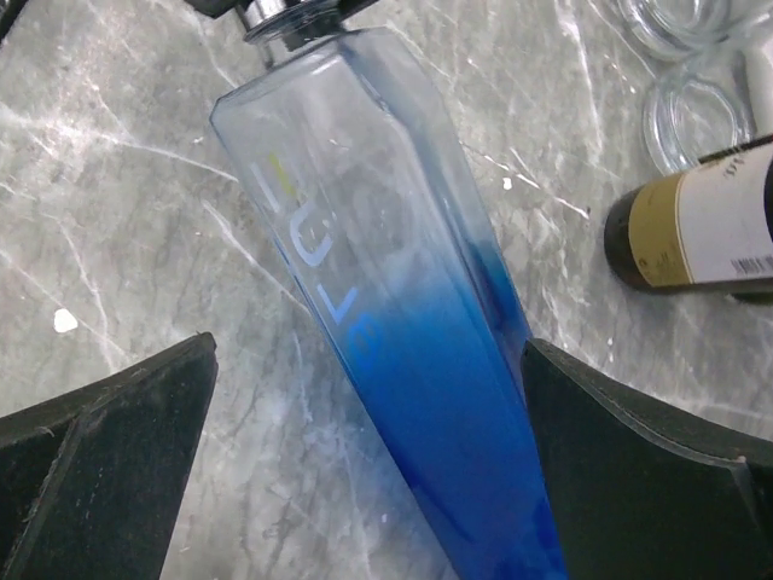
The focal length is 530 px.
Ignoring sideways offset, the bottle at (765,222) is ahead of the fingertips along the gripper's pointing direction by 4 inches.
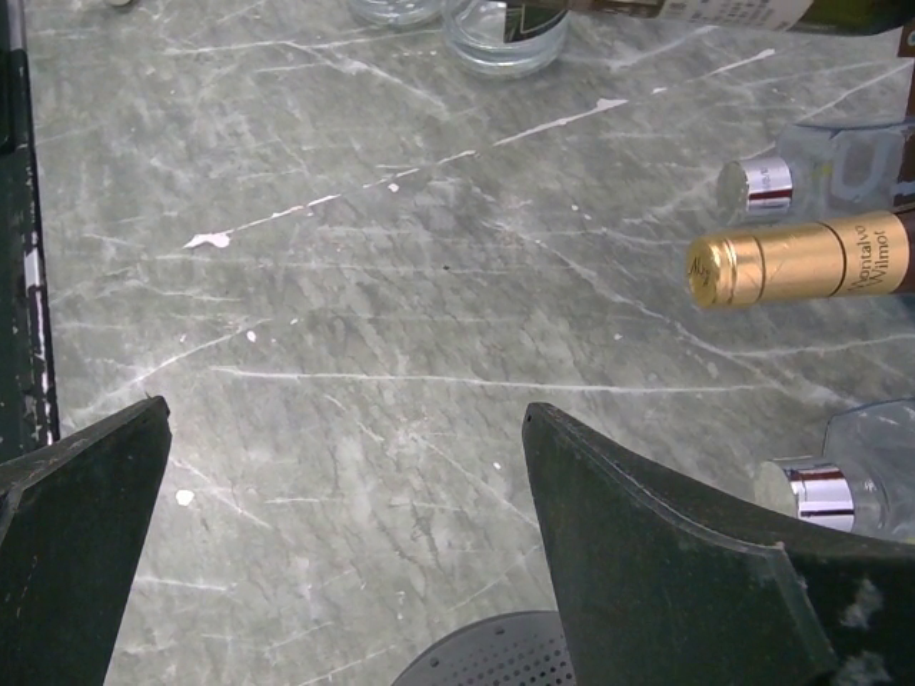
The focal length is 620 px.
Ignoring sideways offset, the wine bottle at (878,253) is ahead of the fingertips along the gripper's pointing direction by 3 inches.
